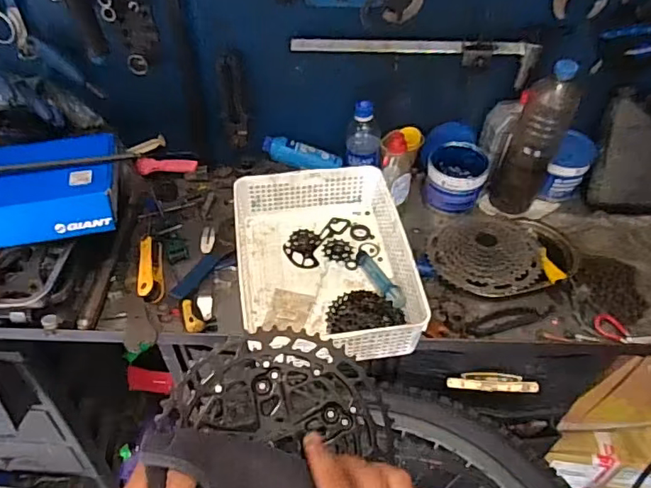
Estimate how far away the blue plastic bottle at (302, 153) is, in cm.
100.4
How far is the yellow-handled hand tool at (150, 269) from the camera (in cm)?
88.6
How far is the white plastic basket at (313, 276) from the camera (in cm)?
81.5
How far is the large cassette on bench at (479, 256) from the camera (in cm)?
86.5
